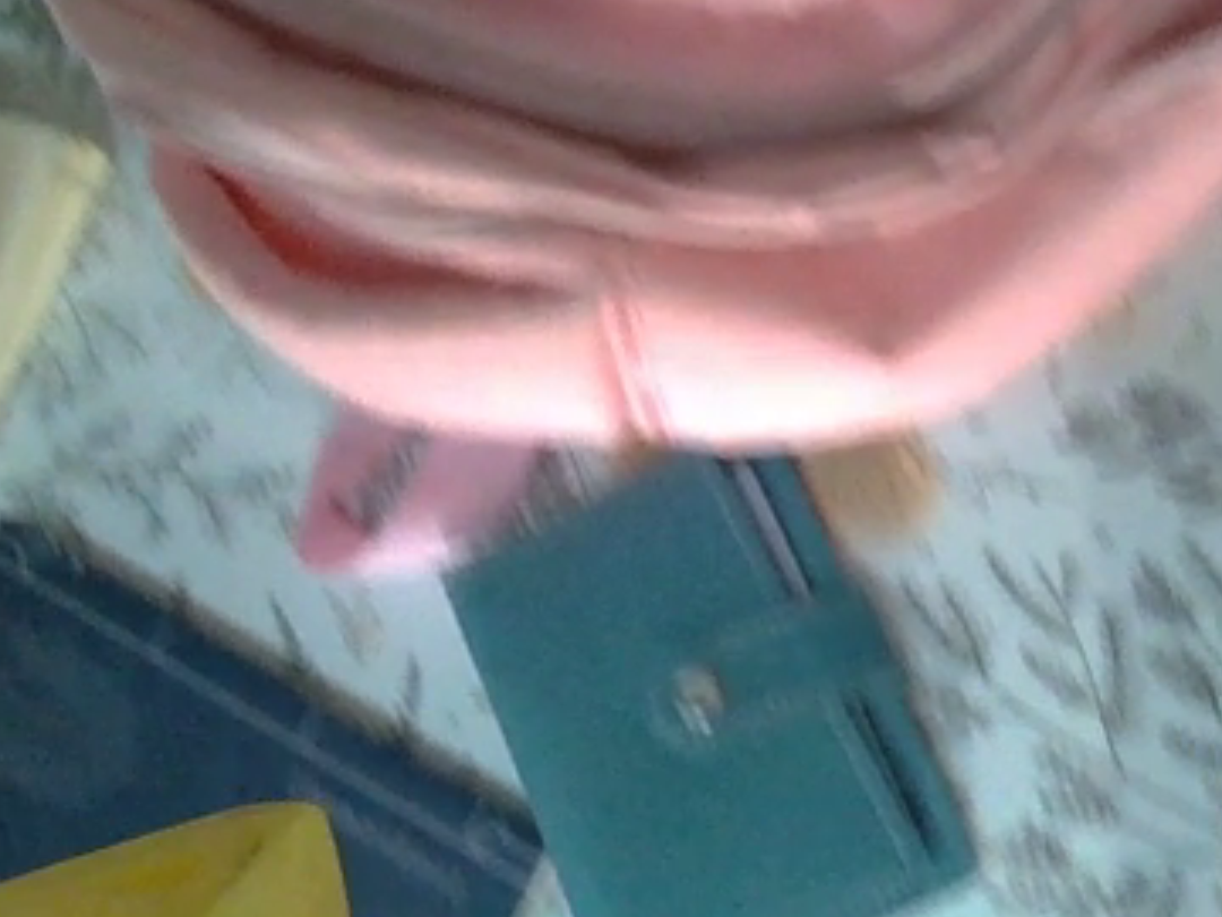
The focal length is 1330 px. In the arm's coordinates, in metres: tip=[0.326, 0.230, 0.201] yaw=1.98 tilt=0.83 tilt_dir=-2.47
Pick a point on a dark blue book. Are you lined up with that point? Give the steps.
Dark blue book: pixel (83, 731)
Going straight down, the gripper lands at: (1042, 842)
Error right in the image: about -0.225 m
Error up in the image: about 0.029 m
Image right, in the arm's axes = (cos(yaw), sin(yaw)) = (cos(1.98), sin(1.98)) = (-0.398, 0.917)
Image up, in the arm's axes = (-sin(yaw), cos(yaw)) = (-0.917, -0.398)
Move = error right * image right + error up * image up = -0.225 * (-0.398, 0.917) + 0.029 * (-0.917, -0.398) = (0.063, -0.218) m
Target = tip + move = (0.326, 0.230) + (0.063, -0.218) = (0.389, 0.012) m
Distance to move = sqrt(0.063^2 + (-0.218)^2) = 0.227 m
Lined up (within 0.02 m)? 0.227 >= 0.02, so no
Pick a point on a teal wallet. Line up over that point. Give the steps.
Teal wallet: pixel (711, 731)
Going straight down, the gripper lands at: (1042, 842)
Error right in the image: about -0.063 m
Error up in the image: about 0.023 m
Image right, in the arm's axes = (cos(yaw), sin(yaw)) = (cos(1.98), sin(1.98)) = (-0.398, 0.917)
Image up, in the arm's axes = (-sin(yaw), cos(yaw)) = (-0.917, -0.398)
Move = error right * image right + error up * image up = -0.063 * (-0.398, 0.917) + 0.023 * (-0.917, -0.398) = (0.004, -0.067) m
Target = tip + move = (0.326, 0.230) + (0.004, -0.067) = (0.330, 0.163) m
Distance to move = sqrt(0.004^2 + (-0.067)^2) = 0.067 m
Lined up before the move (within 0.02 m)? 0.067 >= 0.02, so no
